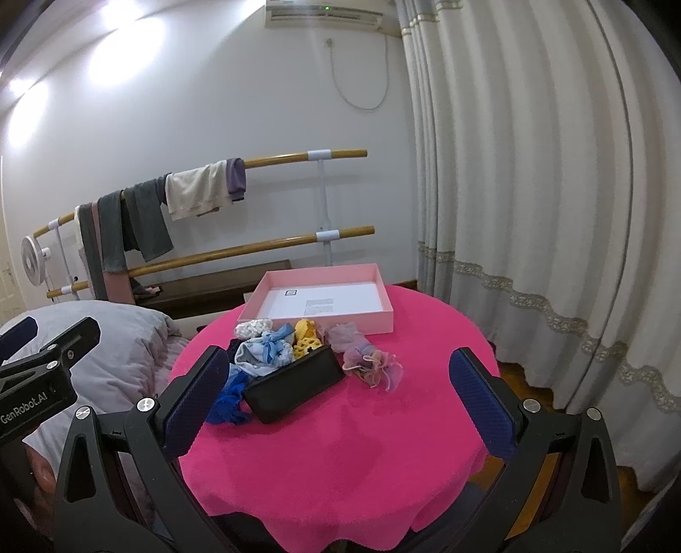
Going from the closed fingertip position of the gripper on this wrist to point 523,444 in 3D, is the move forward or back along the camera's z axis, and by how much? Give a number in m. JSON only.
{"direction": "back", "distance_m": 0.081}

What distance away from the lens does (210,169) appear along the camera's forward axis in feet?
4.165

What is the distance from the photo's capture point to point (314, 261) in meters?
1.996

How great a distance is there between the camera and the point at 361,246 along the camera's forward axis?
209.1cm

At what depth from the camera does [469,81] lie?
1044 mm

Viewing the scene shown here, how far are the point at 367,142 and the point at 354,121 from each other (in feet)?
0.608

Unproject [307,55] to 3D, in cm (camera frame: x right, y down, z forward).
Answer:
(-22.1, -158.4, 140.4)

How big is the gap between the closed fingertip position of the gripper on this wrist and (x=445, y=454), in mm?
252

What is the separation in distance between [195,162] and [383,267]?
1.701 meters

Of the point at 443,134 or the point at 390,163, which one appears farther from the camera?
the point at 390,163

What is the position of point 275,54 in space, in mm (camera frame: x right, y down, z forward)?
(-445, -1569, 1343)

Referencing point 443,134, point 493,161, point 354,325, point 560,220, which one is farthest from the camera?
point 443,134

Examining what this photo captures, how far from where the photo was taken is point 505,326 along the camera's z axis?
3.935 ft

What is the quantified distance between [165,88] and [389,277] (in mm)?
2398

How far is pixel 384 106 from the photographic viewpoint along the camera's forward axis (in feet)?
5.548

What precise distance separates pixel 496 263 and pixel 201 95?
2157mm

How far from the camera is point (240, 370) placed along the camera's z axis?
1.169 ft

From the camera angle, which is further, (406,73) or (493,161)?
(406,73)

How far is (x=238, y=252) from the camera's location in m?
1.453

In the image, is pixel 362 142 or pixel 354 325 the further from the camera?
pixel 362 142

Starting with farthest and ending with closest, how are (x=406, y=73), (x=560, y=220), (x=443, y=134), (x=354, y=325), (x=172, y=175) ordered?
1. (x=406, y=73)
2. (x=443, y=134)
3. (x=172, y=175)
4. (x=560, y=220)
5. (x=354, y=325)

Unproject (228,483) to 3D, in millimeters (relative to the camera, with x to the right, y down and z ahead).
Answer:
(-130, 249, 218)

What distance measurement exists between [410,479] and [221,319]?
0.517 m

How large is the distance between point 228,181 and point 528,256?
159.0 centimetres

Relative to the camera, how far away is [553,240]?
35.90 inches

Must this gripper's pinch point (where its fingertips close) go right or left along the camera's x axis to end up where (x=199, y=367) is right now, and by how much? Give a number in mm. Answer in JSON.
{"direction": "left", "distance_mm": 54}

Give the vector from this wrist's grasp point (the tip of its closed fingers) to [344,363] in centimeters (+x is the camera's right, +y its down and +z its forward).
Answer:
(0.9, 9.4, 24.5)
